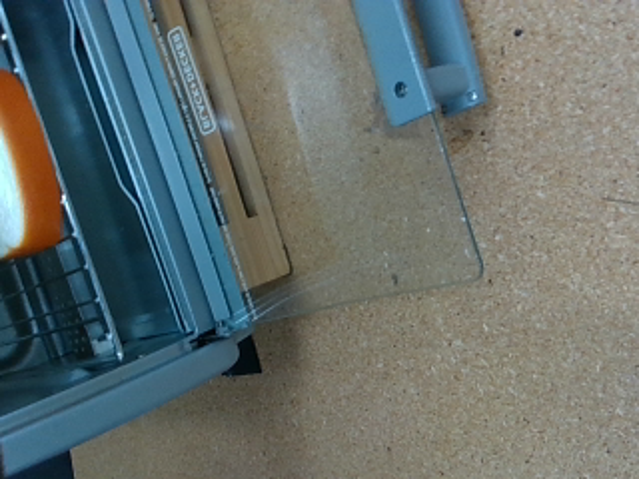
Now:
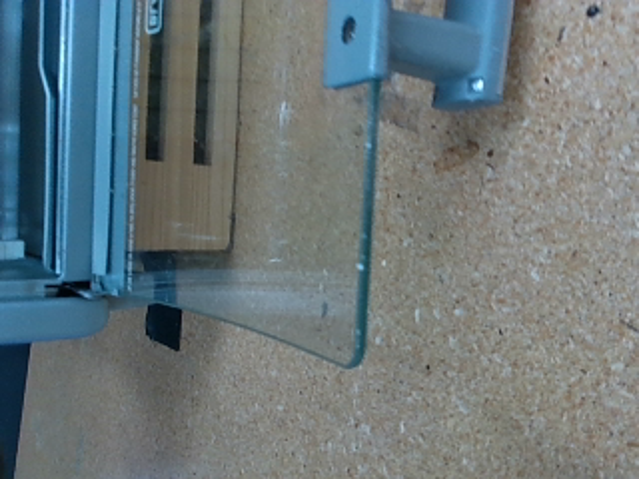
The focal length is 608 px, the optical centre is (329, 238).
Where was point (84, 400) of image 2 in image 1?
[165, 464]
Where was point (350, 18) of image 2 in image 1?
[399, 83]
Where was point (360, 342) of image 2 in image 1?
[477, 261]
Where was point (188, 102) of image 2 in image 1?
[229, 175]
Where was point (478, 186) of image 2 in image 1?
[481, 156]
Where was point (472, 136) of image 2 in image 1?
[465, 127]
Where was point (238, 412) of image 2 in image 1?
[342, 387]
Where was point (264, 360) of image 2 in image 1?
[352, 339]
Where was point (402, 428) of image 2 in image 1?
[485, 327]
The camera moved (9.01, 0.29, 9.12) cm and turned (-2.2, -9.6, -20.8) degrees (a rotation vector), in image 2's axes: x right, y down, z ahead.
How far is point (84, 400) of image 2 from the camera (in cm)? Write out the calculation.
Same point in image 1: (165, 464)
Lens distortion: small
Without the rotation = (165, 464) rotated by (2.2, 9.6, 20.8) degrees = (208, 379)
Shift in x = 208 − 84 = 124 px
Pixels from centre = 208 − 329 = -121 px
Depth = (focal length × move right − pixels from centre × move ahead) ÷ shift = (608 × 9.01 − (-121) × 9.12) ÷ 124 = (5478.08 − (-1103.52)) ÷ 124 = 6581.6 ÷ 124 = 53.1 cm
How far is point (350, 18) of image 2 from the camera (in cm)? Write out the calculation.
Same point in image 1: (399, 83)
Lens distortion: small
Without the rotation = (399, 83) rotated by (2.2, 9.6, 20.8) degrees = (563, 107)
Shift in x = 563 − 350 = 213 px
Pixels from centre = 563 − 329 = 234 px
Depth = (focal length × move right − pixels from centre × move ahead) ÷ shift = (608 × 9.01 − 234 × 9.12) ÷ 213 = (5478.08 − 2134.08) ÷ 213 = 3344 ÷ 213 = 15.7 cm
